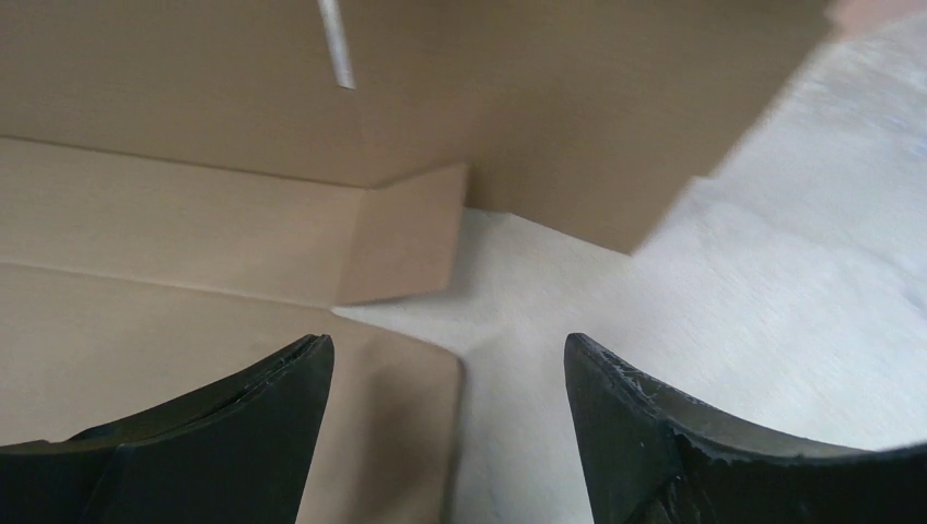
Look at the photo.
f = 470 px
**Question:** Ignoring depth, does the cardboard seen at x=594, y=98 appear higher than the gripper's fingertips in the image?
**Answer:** yes

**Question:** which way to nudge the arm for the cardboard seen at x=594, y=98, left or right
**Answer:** right

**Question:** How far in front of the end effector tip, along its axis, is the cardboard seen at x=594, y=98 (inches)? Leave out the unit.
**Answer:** 2.2

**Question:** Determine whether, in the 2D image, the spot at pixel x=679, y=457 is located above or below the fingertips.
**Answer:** below

